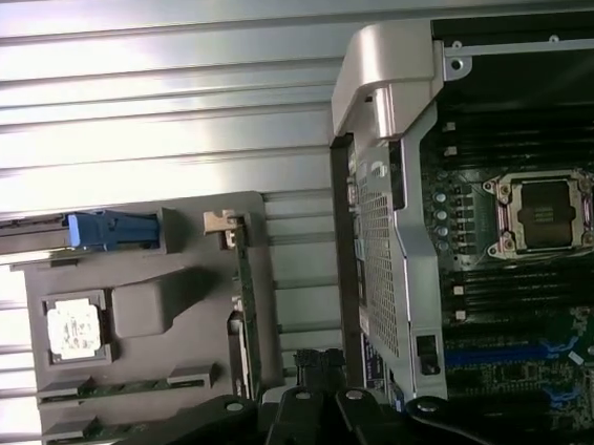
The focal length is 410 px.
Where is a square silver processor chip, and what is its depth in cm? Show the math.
Pixel: (544, 207)
Opposite edges: (496, 217), (592, 211)
Apparent span = √((592 - 496)² + (217 - 211)²) = 96 px
Real span ≈ 8.4 cm
Depth = focal length × real span / apparent span = 410 × 8.4 / 96 = 35.9 cm
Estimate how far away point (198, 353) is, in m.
0.361
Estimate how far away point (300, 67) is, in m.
0.376
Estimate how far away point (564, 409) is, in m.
0.354
